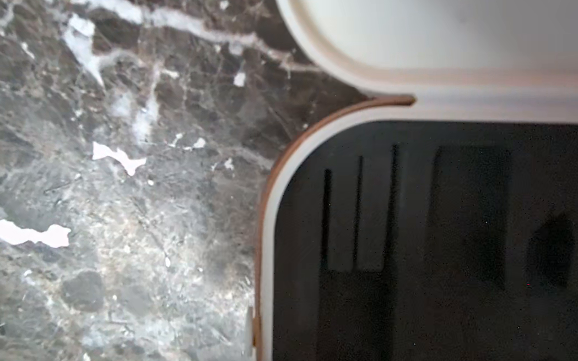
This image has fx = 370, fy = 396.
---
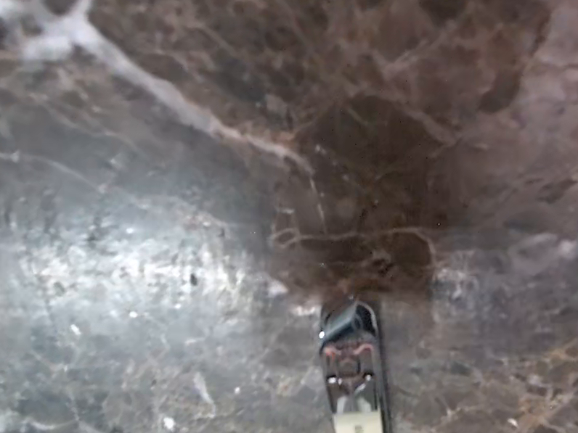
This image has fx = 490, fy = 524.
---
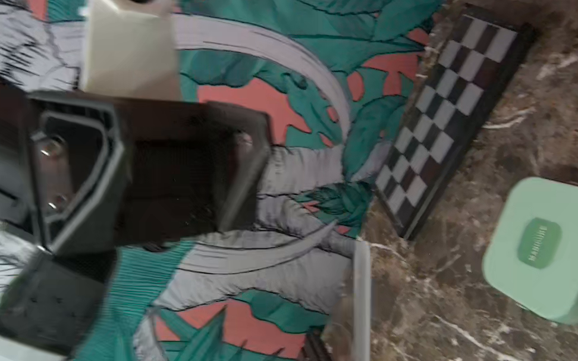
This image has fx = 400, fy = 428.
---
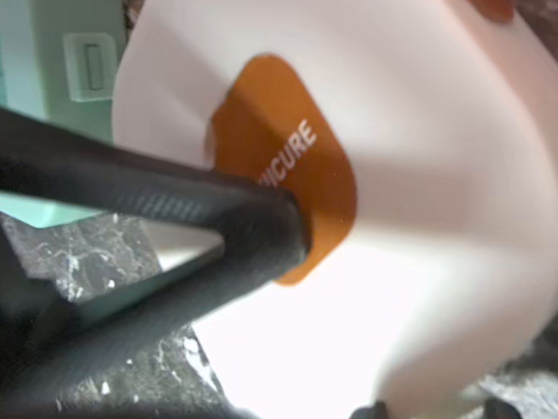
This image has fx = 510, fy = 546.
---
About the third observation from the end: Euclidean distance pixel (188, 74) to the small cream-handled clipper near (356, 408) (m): 0.07
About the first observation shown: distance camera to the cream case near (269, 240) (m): 0.08
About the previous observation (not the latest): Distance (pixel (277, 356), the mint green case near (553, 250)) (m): 0.60
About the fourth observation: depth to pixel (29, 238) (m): 0.32
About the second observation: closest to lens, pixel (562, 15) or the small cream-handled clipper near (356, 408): pixel (562, 15)
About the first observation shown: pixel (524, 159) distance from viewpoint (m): 0.09
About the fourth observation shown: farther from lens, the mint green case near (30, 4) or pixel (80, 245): pixel (80, 245)
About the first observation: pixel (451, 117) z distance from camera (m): 0.08
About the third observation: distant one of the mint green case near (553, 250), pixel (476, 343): pixel (476, 343)
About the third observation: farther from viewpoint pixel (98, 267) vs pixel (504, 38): pixel (504, 38)
